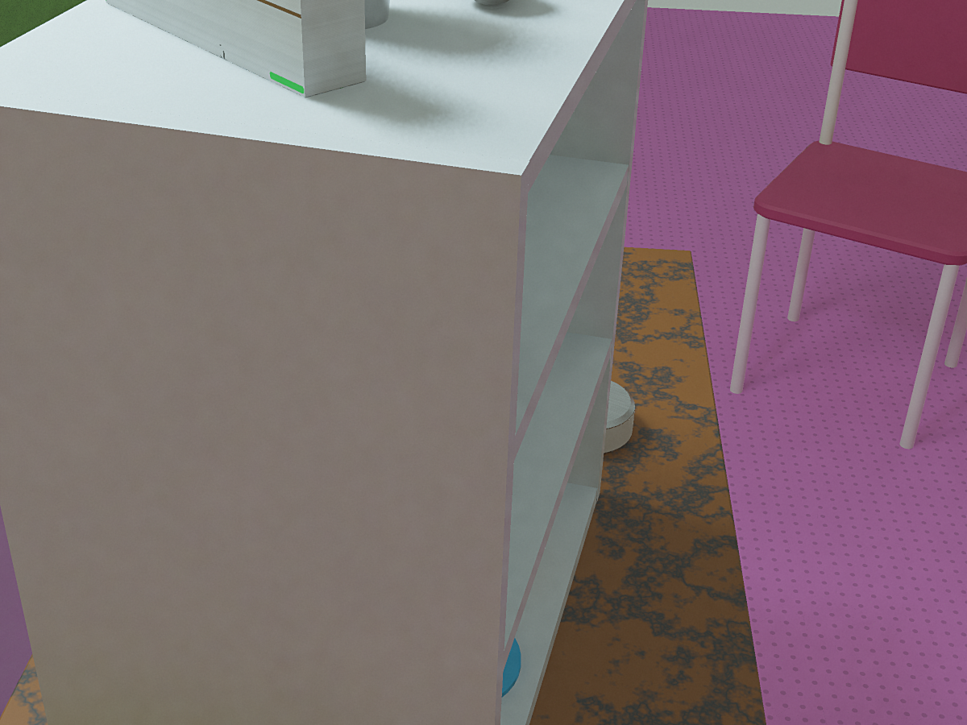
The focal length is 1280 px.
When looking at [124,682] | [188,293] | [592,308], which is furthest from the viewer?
[592,308]

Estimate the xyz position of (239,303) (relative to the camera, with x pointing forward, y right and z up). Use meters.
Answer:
(0.605, -0.115, 0.028)

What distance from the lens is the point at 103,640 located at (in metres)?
0.757

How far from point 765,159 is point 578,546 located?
316.6 cm

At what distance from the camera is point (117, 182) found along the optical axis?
58.7 cm

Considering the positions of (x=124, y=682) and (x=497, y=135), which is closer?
(x=497, y=135)

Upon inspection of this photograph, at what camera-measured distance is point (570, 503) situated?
3.434 feet

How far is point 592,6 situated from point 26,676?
1.933 ft

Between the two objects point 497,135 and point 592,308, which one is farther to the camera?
point 592,308

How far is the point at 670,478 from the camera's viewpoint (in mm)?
1106

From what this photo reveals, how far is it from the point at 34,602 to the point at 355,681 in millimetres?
200

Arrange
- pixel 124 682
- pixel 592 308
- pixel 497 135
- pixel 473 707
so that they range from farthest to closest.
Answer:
1. pixel 592 308
2. pixel 124 682
3. pixel 473 707
4. pixel 497 135

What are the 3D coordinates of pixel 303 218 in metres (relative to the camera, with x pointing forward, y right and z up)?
(0.572, -0.080, 0.064)

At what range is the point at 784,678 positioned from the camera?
6.940 ft

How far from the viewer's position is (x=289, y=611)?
2.310 ft

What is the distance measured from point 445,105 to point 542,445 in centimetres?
32.5

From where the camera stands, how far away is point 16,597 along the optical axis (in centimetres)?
171.2

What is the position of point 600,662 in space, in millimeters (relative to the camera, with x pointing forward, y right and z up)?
(918, 84, -215)

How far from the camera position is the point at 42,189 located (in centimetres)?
60.0

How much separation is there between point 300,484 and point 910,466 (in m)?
2.204

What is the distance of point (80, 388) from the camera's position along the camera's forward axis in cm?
65.9

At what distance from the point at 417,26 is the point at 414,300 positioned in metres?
0.196

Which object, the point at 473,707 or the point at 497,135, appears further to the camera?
the point at 473,707
